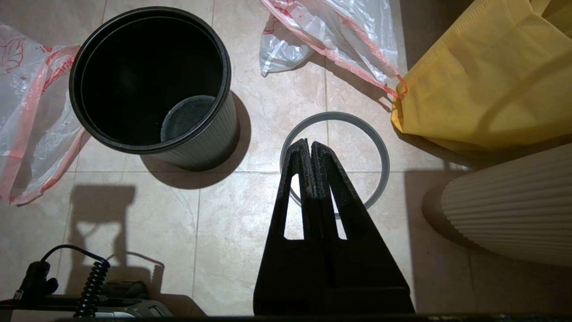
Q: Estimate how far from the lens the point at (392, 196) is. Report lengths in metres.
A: About 0.65 metres.
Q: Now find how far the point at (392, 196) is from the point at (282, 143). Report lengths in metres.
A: About 0.28 metres.
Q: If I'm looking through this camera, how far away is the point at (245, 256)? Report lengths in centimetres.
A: About 63 centimetres.
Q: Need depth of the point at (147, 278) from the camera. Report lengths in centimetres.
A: About 62 centimetres.
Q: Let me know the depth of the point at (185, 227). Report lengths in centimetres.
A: About 64 centimetres.
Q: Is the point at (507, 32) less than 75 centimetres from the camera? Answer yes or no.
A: Yes.
